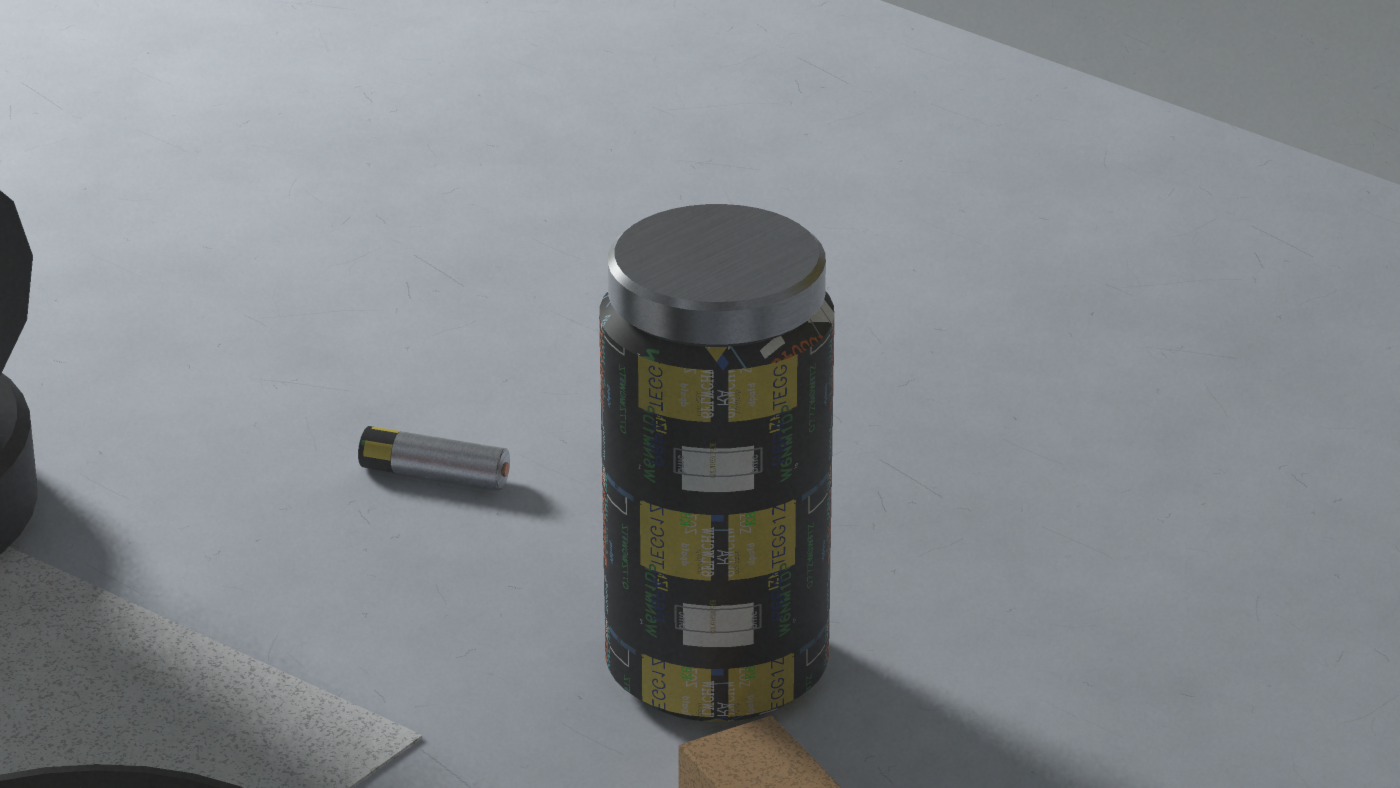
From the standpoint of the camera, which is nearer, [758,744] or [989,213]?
[758,744]

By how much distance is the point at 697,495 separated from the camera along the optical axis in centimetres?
117.8

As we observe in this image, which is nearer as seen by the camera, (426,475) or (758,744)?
(758,744)

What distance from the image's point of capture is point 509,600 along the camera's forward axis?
4.215ft

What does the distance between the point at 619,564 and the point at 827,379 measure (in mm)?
88

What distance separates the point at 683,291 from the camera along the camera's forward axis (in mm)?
1155

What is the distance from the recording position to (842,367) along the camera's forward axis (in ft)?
4.63

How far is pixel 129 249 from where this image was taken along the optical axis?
1.49 meters

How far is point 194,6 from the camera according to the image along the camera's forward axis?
5.490ft

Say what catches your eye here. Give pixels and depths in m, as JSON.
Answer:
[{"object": "battery", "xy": [434, 457], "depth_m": 1.339}]

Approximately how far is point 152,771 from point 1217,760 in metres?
0.32

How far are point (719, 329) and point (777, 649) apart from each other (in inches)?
4.51

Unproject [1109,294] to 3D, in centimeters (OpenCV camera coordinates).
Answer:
(15.0, -3.6, 145.8)

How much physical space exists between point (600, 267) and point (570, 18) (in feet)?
0.71

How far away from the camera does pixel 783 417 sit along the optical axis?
1.17 metres

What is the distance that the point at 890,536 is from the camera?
4.320 ft

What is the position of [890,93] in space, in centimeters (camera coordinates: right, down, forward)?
(7.6, -12.1, 160.1)

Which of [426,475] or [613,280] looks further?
[426,475]
